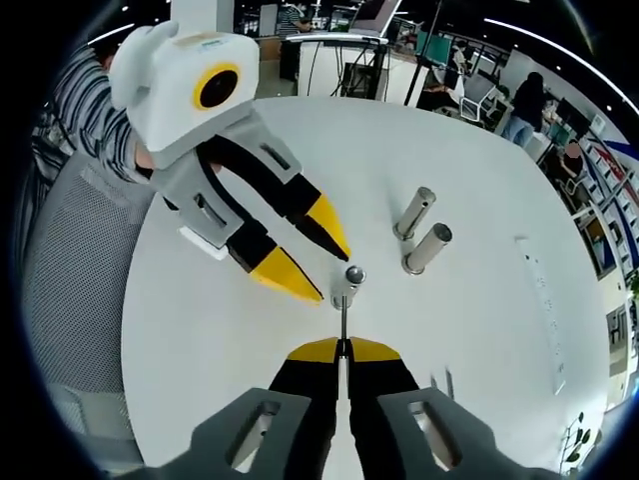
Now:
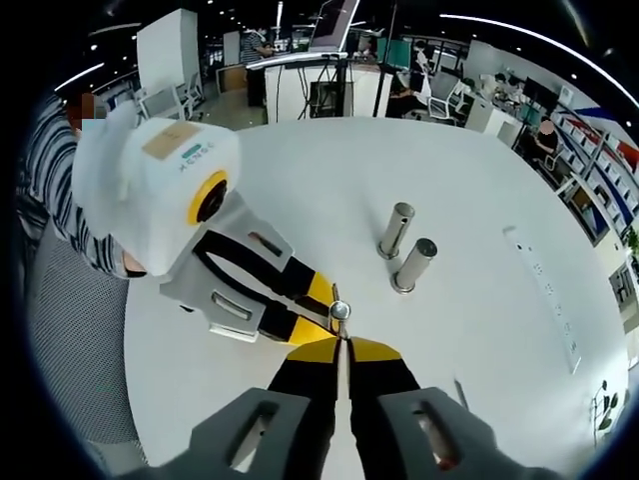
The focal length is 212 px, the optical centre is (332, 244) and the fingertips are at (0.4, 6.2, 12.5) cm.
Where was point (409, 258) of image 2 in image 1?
[423, 241]
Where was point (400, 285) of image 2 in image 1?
[411, 266]
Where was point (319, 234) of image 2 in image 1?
[340, 205]
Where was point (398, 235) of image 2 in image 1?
[416, 218]
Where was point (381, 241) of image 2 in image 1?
[399, 222]
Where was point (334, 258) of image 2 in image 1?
[353, 228]
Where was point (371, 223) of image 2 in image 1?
[391, 205]
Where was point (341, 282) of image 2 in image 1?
[356, 253]
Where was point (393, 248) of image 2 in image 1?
[409, 230]
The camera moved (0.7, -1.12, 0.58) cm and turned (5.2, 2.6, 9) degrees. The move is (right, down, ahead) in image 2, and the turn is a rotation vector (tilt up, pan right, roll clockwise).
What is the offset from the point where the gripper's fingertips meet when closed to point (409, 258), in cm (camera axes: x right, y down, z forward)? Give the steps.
Same point in image 1: (423, 241)
Lens distortion: too large to triangulate
Estimated depth ≈ 17.0 cm
Right of the camera ≈ 6.5 cm
Down from the camera ≈ 1.2 cm
From the fingertips = (right, down, depth) − fingertips = (6.5, 1.2, 17.0) − (0.4, 6.2, 12.5) = (6.1, -5.0, 4.5) cm
Is that point where the fingertips would close? no
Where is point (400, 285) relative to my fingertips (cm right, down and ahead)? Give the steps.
Same point in image 1: (411, 266)
Lens distortion: too large to triangulate
Estimated depth ≈ 19.5 cm
Right of the camera ≈ 6.6 cm
Down from the camera ≈ 4.0 cm
From the fingertips = (right, down, depth) − fingertips = (6.6, 4.0, 19.5) − (0.4, 6.2, 12.5) = (6.2, -2.2, 7.0) cm
Is that point where the fingertips would close? no
